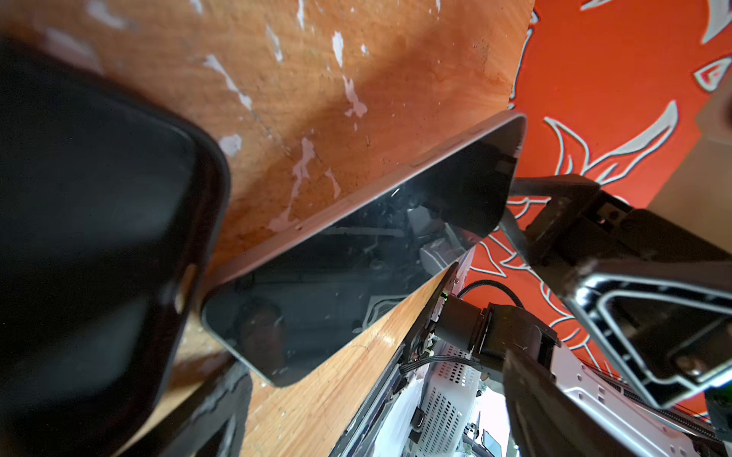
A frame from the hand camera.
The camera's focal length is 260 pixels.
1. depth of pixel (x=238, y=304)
0.078 m.
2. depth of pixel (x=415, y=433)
0.660 m.
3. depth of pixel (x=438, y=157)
0.100 m.
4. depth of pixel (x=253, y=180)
0.079 m.
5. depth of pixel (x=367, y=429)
0.276 m.
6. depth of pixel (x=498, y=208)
0.141 m.
